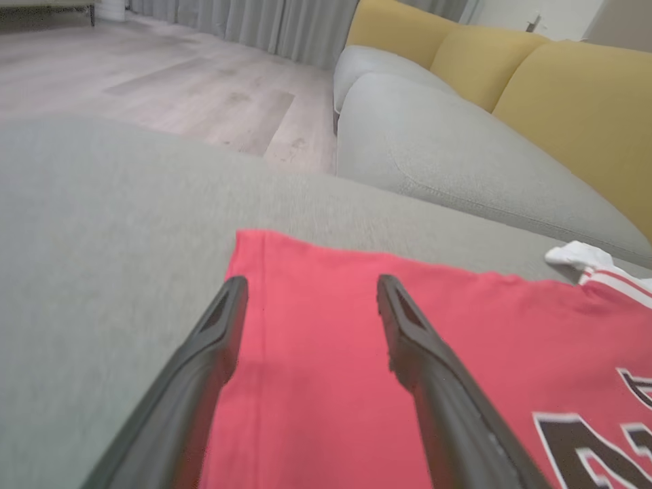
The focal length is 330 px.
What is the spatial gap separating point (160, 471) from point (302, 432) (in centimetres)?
8.5

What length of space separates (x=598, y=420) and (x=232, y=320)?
7.79 inches

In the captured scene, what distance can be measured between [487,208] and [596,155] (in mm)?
578

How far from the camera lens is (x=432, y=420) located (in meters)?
0.068

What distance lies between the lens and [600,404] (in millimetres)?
176

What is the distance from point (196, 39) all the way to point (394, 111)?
274.1 cm

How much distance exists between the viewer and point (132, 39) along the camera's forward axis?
2199 mm

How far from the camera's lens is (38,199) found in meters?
0.193

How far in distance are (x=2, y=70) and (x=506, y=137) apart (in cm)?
183.7

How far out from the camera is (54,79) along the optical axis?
1295mm

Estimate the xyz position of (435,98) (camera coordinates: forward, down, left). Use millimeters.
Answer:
(1062, -451, -339)

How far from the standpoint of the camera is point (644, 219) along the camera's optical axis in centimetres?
71.1

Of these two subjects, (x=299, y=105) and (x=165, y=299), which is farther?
(x=299, y=105)

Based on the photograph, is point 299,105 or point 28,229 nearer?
point 28,229

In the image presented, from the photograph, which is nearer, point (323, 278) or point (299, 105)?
point (323, 278)

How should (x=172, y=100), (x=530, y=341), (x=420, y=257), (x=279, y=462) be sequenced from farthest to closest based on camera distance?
(x=172, y=100), (x=420, y=257), (x=530, y=341), (x=279, y=462)

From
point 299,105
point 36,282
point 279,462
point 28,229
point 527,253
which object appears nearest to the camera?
point 279,462

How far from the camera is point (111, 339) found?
13.4 centimetres

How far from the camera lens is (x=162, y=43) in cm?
232.5

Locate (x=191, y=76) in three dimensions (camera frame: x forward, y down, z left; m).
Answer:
(1.854, -0.940, 0.749)

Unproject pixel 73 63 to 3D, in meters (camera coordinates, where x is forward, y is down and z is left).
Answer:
(1.508, -0.858, 1.191)

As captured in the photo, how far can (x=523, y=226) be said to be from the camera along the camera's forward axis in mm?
559

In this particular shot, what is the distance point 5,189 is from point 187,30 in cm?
362.1
